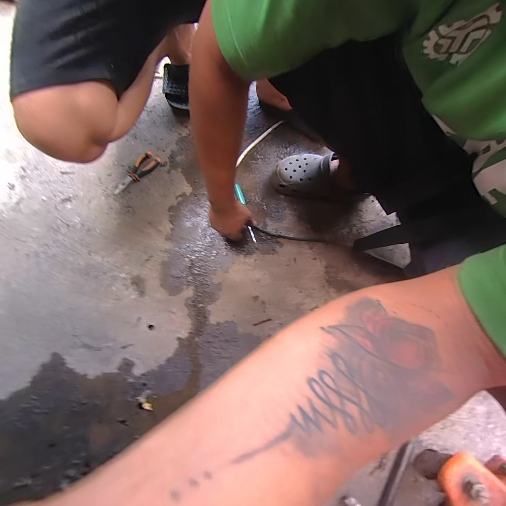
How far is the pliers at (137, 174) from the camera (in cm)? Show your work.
Opposite edges: (113, 192), (162, 160)
Actual span across the line of sight: about 16.2 cm
Span in pixels = sqrt((162 - 113)^2 + (192 - 160)^2) = 59 px
Focal length: about 230 px
Depth = focal length * actual span / span in pixels = 230 * 16.2 / 59 = 63.2 cm
